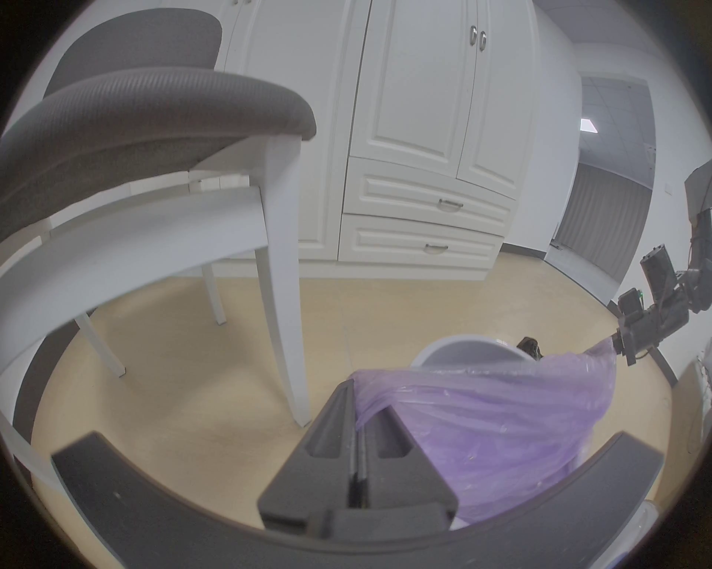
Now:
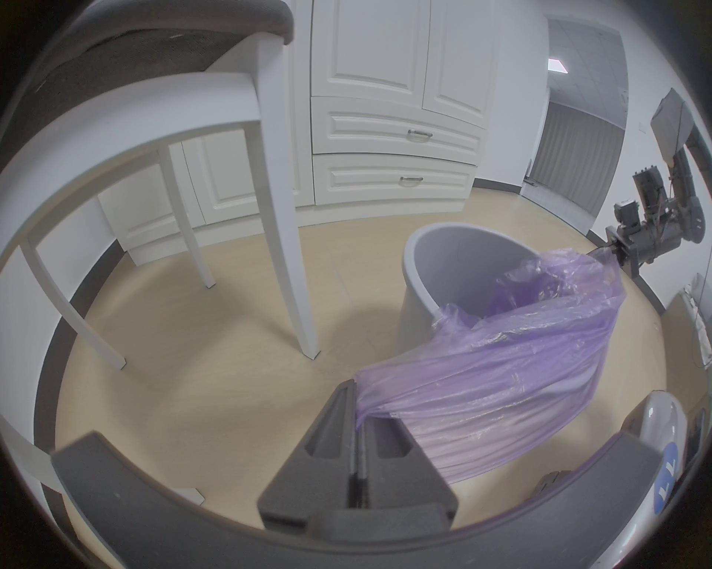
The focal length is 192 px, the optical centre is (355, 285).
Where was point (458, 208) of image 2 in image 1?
[480, 277]
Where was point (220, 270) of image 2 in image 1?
[234, 308]
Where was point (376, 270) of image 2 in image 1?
[384, 342]
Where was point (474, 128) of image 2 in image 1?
[505, 199]
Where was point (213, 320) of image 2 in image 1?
[216, 360]
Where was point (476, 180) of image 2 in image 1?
[502, 246]
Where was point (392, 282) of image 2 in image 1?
[398, 359]
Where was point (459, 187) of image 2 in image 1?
[484, 257]
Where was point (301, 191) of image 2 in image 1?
[326, 245]
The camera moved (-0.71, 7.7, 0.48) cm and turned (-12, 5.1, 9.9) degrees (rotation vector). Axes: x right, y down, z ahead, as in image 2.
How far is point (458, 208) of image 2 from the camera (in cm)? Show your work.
Same point in image 1: (480, 277)
Lens distortion: too large to triangulate
Depth ≈ 91.4 cm
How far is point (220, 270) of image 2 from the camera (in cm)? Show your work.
Same point in image 1: (234, 308)
Lens distortion: too large to triangulate
Depth ≈ 51.6 cm
